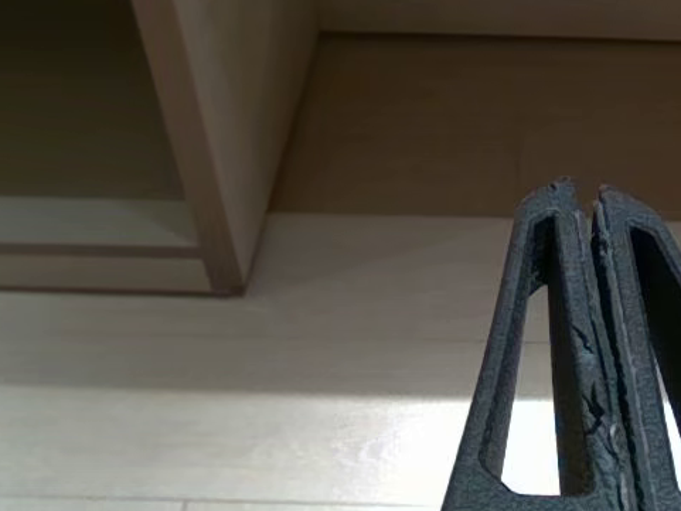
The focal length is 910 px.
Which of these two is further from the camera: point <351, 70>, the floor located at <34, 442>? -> Point <351, 70>
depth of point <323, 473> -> 87.9 cm
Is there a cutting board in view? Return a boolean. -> False
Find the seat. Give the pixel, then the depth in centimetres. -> No seat in view
